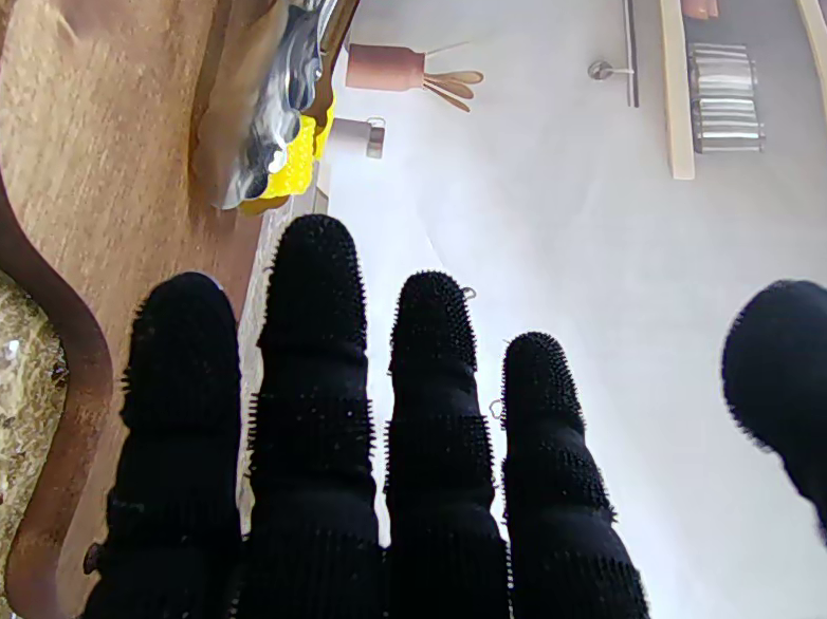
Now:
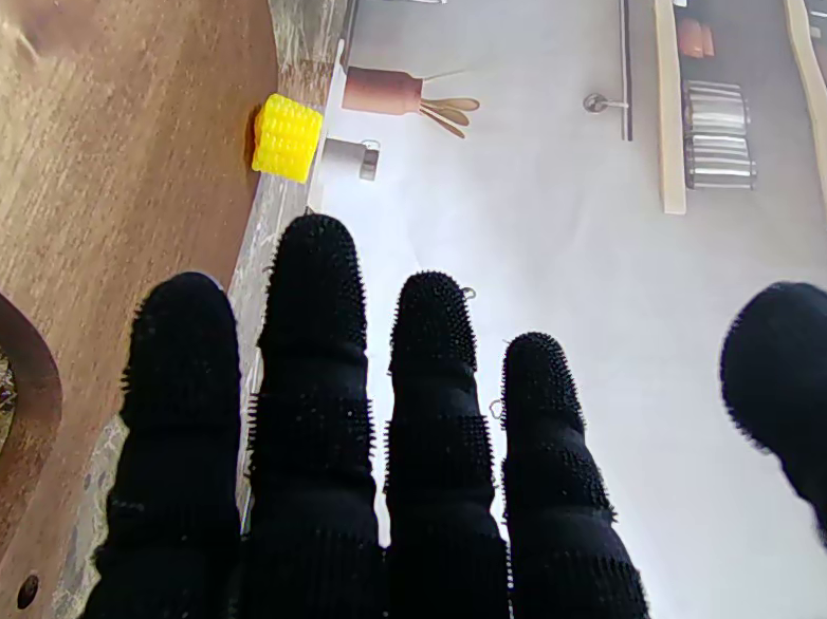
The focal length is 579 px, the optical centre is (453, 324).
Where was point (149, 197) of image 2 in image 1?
[178, 177]
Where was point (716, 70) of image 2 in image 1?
[721, 31]
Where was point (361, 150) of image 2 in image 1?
[366, 128]
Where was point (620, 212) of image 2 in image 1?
[628, 180]
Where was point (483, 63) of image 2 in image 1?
[485, 35]
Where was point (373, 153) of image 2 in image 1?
[379, 131]
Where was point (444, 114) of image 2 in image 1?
[448, 88]
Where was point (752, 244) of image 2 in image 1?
[762, 207]
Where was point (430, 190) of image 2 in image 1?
[438, 166]
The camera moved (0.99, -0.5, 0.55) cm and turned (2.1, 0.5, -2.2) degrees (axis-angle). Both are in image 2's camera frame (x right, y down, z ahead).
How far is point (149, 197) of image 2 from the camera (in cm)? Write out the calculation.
Same point in image 1: (178, 177)
Lens distortion: small
With the camera's turn undone = (178, 177) rotated by (-2.1, -0.5, 2.2) degrees = (180, 188)
Parallax in x = 180 − 149 = 31 px
Pixels from centre = 180 − 453 = -273 px
Depth = (focal length × move right − pixels from centre × move ahead) ÷ parallax = (579 × 0.99 − (-273) × 0.55) ÷ 31 = (573.21 − (-150.15)) ÷ 31 = 723.36 ÷ 31 = 23.3 cm
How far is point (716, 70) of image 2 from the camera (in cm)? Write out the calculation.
Same point in image 1: (721, 31)
Lens distortion: small
With the camera's turn undone = (721, 31) rotated by (-2.1, -0.5, 2.2) degrees = (721, 68)
Parallax in x = 721 − 716 = 5 px, too small to triangulate
Depth by eye ≈ 75.7 cm
